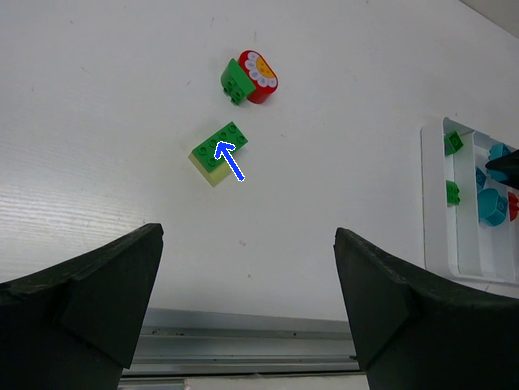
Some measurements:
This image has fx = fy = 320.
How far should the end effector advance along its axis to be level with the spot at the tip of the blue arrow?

20.2 centimeters

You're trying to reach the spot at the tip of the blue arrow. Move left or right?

left

